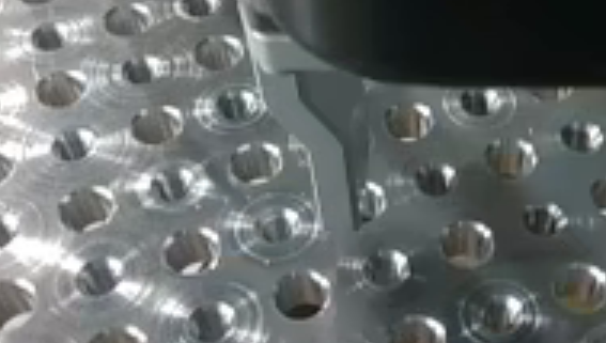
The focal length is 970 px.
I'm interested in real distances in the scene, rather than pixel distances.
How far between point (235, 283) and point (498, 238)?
0.044m

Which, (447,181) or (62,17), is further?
(62,17)

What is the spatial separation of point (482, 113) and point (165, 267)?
0.063 meters

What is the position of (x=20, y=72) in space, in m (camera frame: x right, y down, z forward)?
(-0.052, -0.019, 0.193)

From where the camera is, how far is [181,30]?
0.196 metres

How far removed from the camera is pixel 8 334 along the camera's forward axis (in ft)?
0.521

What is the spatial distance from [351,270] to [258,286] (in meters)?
0.015

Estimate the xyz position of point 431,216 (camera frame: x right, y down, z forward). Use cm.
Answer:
(2.2, 0.8, 16.5)

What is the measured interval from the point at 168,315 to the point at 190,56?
5.6cm

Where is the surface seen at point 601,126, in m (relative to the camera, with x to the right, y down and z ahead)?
(0.054, -0.008, 0.173)

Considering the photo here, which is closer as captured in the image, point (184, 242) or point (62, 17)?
point (184, 242)

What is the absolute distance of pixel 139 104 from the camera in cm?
18.5

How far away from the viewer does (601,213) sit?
0.530 feet

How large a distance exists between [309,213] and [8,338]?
5.0 cm

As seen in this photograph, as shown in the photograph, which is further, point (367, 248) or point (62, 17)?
point (62, 17)

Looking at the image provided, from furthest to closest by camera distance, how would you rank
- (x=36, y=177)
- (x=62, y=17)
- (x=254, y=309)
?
(x=62, y=17) > (x=36, y=177) > (x=254, y=309)

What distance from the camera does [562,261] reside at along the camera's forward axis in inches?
6.17

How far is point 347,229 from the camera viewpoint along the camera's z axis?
165mm

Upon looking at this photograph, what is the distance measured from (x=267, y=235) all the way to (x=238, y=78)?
0.118 feet

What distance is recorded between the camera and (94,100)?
18.7 cm

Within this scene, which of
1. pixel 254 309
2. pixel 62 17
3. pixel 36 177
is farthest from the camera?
pixel 62 17

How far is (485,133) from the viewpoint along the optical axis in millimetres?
174

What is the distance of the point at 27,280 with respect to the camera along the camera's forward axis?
16.4cm
